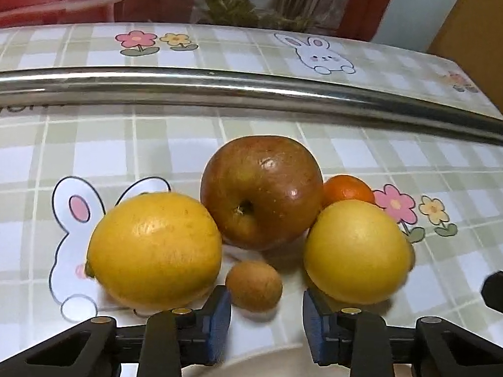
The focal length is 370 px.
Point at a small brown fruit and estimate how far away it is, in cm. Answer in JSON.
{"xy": [253, 283], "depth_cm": 18.1}
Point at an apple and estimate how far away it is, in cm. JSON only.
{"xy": [261, 185], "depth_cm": 17.9}
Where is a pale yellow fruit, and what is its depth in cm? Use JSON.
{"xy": [357, 254], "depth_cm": 18.0}
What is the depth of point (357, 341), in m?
0.087
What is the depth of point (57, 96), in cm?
23.1
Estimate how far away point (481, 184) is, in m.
0.337
